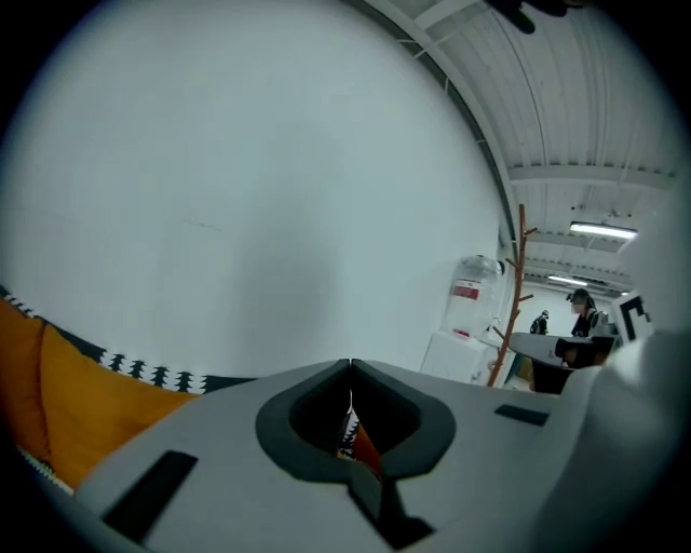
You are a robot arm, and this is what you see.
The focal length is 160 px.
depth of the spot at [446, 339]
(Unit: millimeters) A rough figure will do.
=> Roughly 798 millimetres
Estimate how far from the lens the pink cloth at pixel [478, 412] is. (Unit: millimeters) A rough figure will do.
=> Not in view
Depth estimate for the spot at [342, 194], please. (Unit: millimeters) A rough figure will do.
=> Roughly 474 millimetres
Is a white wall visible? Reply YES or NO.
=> YES
